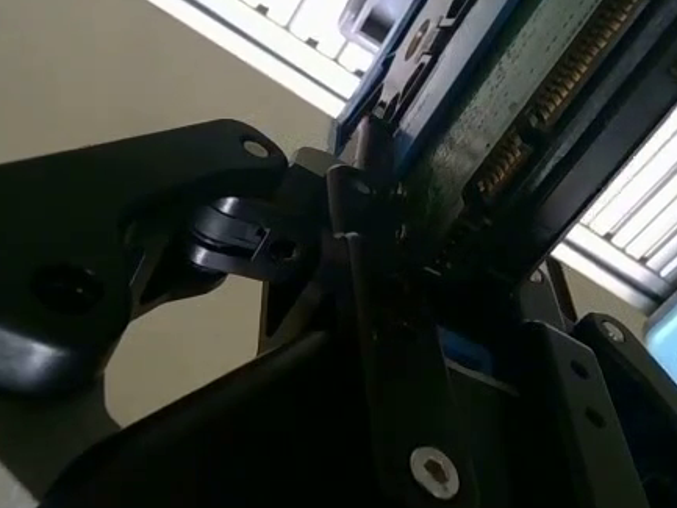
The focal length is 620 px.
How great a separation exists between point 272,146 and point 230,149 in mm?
11

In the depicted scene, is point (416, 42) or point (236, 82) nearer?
point (416, 42)

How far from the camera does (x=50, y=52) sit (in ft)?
4.426

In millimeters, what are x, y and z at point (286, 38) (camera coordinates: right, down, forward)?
(-37, -154, 435)

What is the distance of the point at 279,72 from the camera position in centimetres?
45.1

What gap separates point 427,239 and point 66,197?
62 mm

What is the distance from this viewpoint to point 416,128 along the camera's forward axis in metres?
0.136

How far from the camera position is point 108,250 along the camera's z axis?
7.9 centimetres

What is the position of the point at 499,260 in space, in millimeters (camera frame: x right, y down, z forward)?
(30, 1, 113)

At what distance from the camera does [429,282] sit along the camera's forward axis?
0.380ft

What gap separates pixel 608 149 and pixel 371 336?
5.2cm

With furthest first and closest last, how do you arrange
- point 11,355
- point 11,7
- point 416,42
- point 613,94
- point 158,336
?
point 158,336 → point 11,7 → point 416,42 → point 613,94 → point 11,355

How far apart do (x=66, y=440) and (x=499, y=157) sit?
7.8 cm

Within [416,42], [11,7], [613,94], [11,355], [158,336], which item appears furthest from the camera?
[158,336]

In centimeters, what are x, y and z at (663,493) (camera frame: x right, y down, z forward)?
(5.0, 3.7, 9.4)

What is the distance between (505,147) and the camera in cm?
10.6

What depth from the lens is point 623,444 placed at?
84 mm

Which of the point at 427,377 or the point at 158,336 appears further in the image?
the point at 158,336

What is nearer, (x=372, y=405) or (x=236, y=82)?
(x=372, y=405)

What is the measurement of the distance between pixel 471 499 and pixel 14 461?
0.152 ft

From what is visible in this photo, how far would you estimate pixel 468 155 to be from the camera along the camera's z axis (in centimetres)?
11.5

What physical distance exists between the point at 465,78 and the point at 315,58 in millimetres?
333

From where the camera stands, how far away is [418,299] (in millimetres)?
95
